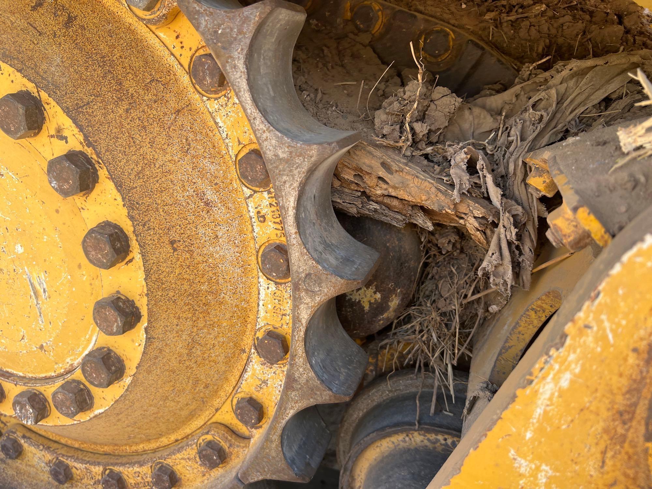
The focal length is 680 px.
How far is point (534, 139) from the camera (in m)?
0.78
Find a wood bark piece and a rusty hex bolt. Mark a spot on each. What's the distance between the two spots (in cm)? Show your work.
Wood bark piece: at (405, 193), depth ≈ 77.8 cm
Rusty hex bolt: at (71, 174), depth ≈ 69.9 cm
Difference in the image plane ≈ 35.4 cm
Depth difference = 77.8 − 69.9 = 7.9 cm
Total distance = √(difference in the image plane² + depth difference²) = √(35.4² + 7.9²) = 36.3 cm
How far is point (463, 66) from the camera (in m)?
0.91
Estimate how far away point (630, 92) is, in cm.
77.1
